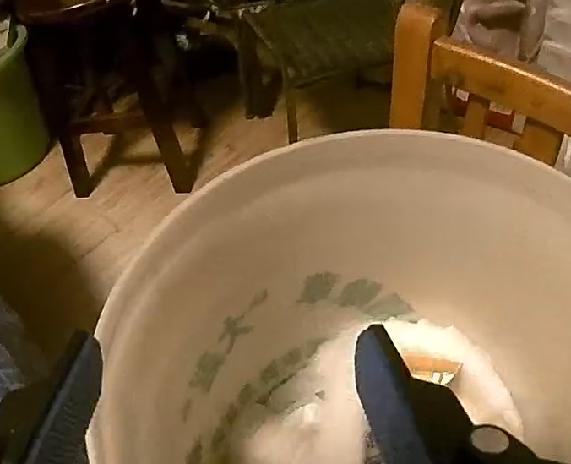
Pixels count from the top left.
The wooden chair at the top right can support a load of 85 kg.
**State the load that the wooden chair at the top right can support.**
85 kg

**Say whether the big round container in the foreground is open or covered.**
open

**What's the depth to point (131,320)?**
about 8.2 inches

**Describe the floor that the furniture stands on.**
light brown, wood-look floor

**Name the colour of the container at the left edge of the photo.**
green

